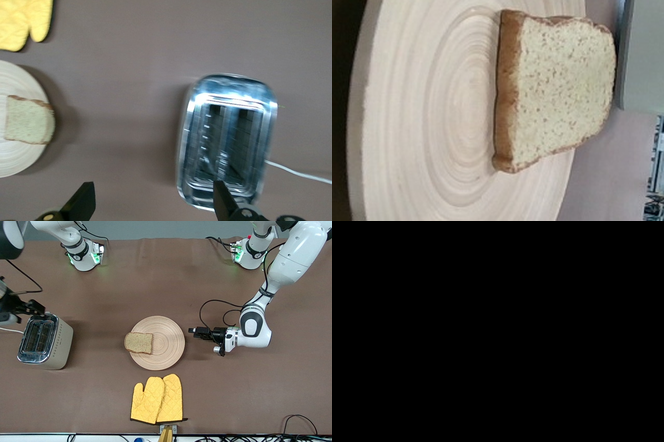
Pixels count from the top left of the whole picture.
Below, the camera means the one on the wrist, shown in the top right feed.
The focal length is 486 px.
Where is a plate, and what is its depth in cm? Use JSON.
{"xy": [436, 201], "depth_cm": 29.4}
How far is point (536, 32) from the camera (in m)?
0.34
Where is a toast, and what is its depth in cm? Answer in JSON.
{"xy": [557, 87], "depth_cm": 38.2}
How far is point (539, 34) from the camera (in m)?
0.34
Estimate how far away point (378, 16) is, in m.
0.18
